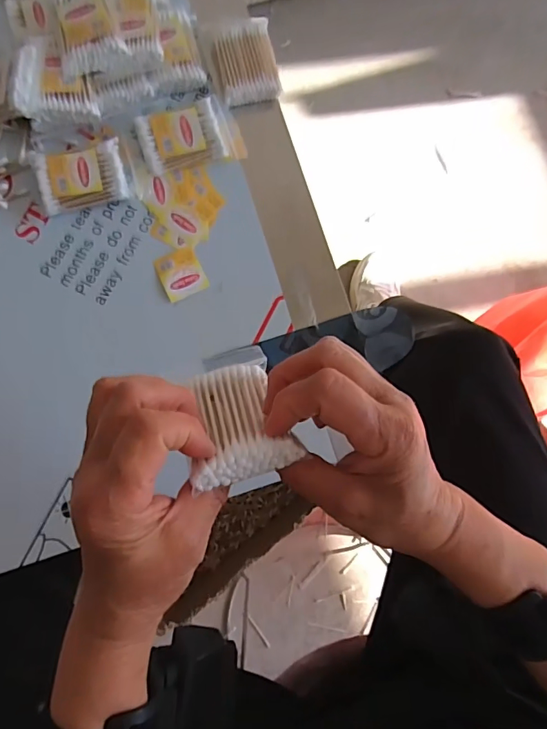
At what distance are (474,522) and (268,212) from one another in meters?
0.319

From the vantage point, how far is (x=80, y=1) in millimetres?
399

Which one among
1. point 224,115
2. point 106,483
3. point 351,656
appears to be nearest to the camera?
point 106,483

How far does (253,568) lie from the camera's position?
840 millimetres

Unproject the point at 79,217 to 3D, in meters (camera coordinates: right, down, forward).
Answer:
(-0.181, -0.138, 0.426)

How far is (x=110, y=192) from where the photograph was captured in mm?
418

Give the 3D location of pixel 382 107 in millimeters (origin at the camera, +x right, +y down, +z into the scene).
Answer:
(228, -539, 956)

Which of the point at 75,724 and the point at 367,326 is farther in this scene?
the point at 367,326

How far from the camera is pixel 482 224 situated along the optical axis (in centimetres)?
92.1

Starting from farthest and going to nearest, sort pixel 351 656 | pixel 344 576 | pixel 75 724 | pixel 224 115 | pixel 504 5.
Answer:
pixel 504 5 → pixel 344 576 → pixel 224 115 → pixel 351 656 → pixel 75 724

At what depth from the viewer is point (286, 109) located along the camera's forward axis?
95.2cm

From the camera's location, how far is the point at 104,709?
0.219 m

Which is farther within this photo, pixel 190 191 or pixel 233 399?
pixel 190 191

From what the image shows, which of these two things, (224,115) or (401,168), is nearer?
(224,115)

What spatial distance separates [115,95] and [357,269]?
0.560 m

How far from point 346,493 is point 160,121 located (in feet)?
1.226

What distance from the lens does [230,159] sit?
438mm

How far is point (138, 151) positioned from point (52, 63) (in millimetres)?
97

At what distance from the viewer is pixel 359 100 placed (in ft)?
3.133

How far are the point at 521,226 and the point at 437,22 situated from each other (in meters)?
0.467

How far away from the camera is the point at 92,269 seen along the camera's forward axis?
423 mm

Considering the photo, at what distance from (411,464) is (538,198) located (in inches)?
37.24

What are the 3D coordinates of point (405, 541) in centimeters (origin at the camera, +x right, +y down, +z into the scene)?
(6.8, 9.1, 23.4)
